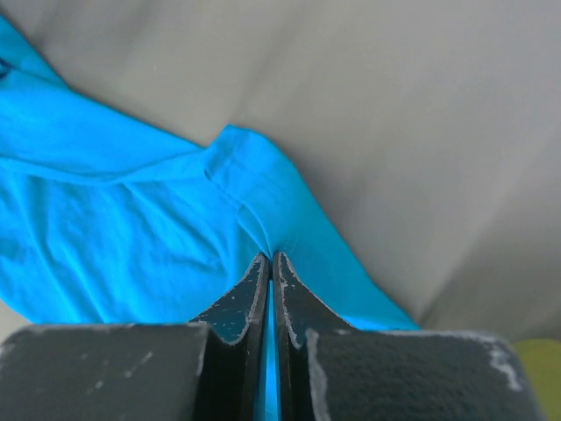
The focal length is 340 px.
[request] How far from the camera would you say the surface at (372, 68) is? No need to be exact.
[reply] Approx. 11in
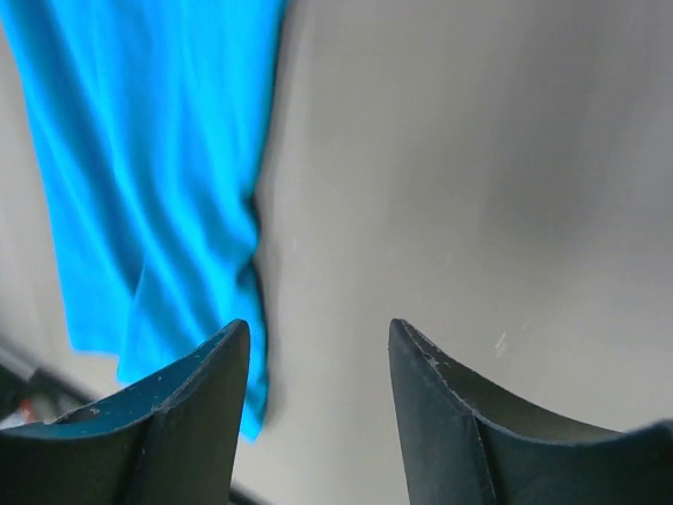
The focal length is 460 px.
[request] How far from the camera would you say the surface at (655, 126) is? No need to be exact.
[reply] Approx. 6in
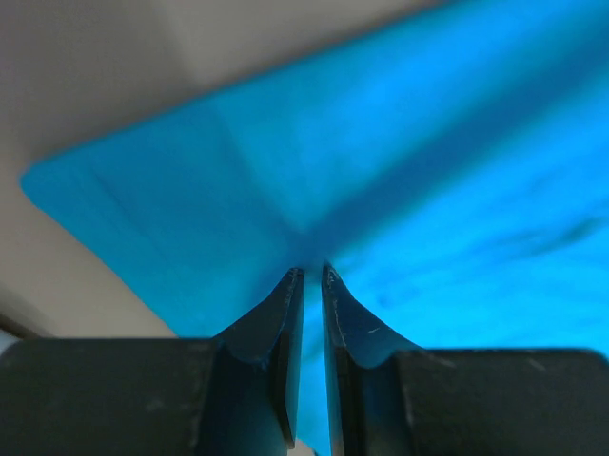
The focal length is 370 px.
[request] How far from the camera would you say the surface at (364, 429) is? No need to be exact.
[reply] Approx. 2in
